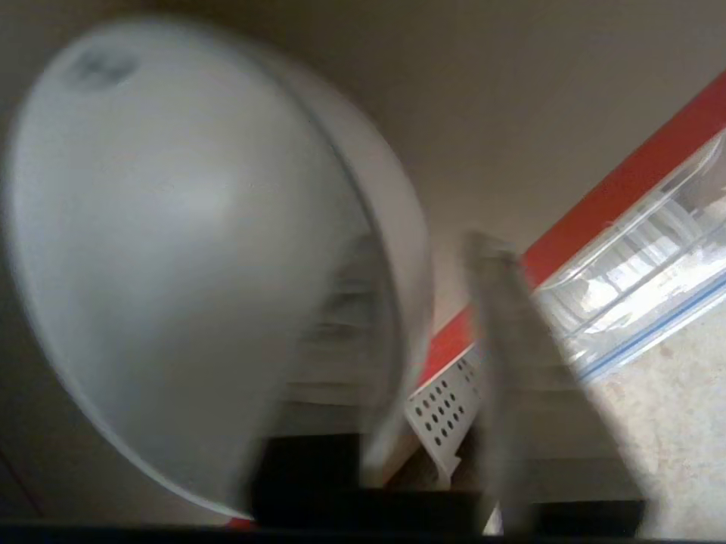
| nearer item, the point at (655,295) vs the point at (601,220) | The point at (601,220). |
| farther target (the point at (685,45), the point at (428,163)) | The point at (428,163). |
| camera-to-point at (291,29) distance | 154 millimetres. |
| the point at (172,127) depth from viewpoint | 132 millimetres. |
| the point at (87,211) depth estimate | 137 millimetres. |
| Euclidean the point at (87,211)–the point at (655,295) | 301 millimetres. |
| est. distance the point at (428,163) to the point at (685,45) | 68 millimetres. |
